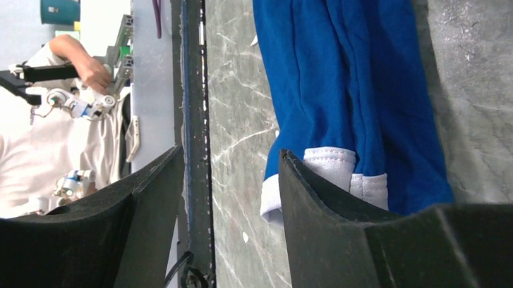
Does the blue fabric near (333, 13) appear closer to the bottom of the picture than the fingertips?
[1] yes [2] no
2

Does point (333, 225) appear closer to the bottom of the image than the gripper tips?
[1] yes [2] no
1

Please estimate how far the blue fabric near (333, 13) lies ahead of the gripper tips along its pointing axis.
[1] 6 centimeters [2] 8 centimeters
1

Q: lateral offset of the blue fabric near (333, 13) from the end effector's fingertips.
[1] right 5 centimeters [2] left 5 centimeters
1

